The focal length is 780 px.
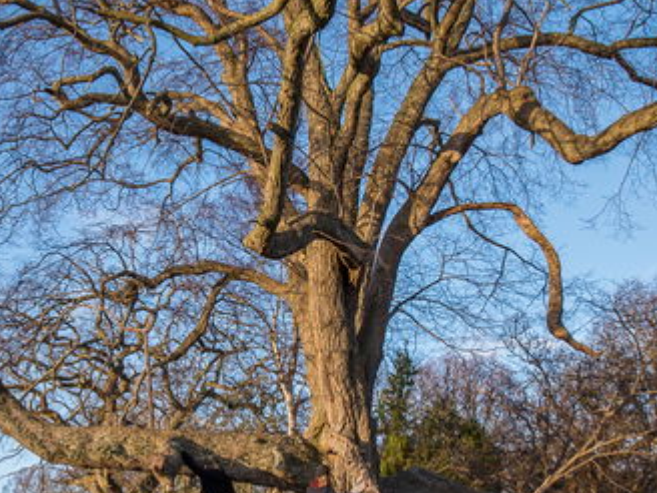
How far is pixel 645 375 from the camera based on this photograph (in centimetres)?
1180

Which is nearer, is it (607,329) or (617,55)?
(617,55)

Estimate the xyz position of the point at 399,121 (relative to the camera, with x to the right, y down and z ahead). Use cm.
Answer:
(94, -166, 1067)

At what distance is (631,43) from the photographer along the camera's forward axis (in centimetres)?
947

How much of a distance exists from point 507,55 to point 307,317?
3.83m

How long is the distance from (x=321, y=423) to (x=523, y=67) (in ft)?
15.4

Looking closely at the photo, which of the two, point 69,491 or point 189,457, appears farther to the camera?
point 69,491

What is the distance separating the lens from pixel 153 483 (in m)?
14.2

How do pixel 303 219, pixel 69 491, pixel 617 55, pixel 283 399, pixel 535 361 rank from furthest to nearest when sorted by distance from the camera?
pixel 69 491 → pixel 283 399 → pixel 535 361 → pixel 617 55 → pixel 303 219

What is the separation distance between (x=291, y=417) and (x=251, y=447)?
4679 mm

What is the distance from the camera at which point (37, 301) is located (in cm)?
1106

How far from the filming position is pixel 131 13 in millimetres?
7633

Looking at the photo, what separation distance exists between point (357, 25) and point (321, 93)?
98 cm

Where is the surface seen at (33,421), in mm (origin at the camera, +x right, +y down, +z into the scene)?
(-3386, 2007, 8613)

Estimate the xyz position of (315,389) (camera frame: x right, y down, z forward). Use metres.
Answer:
(-0.16, 1.75, 9.40)

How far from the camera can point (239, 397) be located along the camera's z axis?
14176 mm

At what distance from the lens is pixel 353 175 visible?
33.0ft

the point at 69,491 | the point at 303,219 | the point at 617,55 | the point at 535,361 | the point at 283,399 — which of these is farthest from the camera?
the point at 69,491

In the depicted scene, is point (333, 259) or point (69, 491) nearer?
point (333, 259)

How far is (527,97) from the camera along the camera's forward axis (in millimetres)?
9265

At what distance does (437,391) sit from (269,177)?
11724 mm

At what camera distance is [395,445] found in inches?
634

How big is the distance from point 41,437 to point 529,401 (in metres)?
7.88
